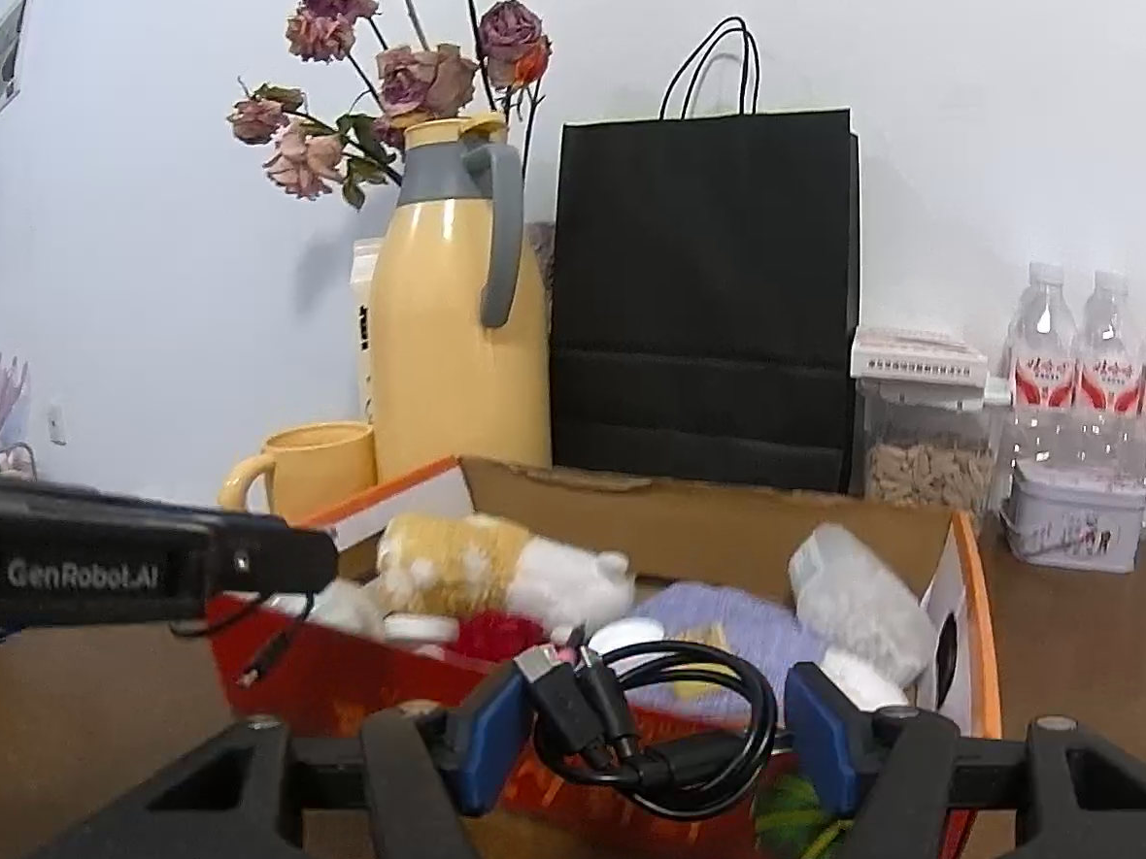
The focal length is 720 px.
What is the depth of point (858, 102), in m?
0.560
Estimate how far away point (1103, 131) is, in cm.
48.8
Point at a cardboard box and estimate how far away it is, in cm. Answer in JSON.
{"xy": [725, 535], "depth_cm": 43.0}
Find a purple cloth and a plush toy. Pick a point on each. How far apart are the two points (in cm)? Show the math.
Purple cloth: at (763, 631), depth ≈ 30.6 cm
Plush toy: at (440, 566), depth ≈ 32.4 cm
Gap in the image plane ≈ 14.9 cm
Depth gap = 32.4 − 30.6 = 1.8 cm
Straight-line distance = √(gap in the image plane² + depth gap²) = √(14.9² + 1.8²) = 15.0 cm
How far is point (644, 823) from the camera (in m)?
0.226
